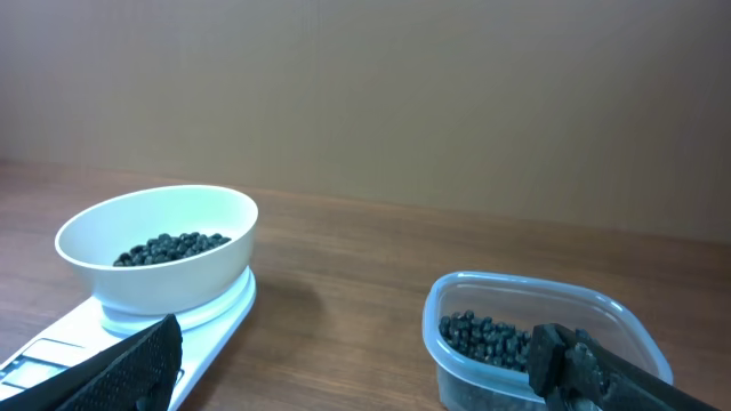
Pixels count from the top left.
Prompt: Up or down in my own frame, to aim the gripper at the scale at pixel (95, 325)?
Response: down

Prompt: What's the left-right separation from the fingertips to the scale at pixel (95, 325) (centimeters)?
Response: 23.5 cm to the left

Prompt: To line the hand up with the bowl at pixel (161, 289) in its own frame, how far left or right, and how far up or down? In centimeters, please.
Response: 15.7 cm to the left / 10.8 cm down

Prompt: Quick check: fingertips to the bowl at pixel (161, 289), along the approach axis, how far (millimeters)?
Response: 161 mm

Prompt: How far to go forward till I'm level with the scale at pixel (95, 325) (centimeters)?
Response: 17.5 cm

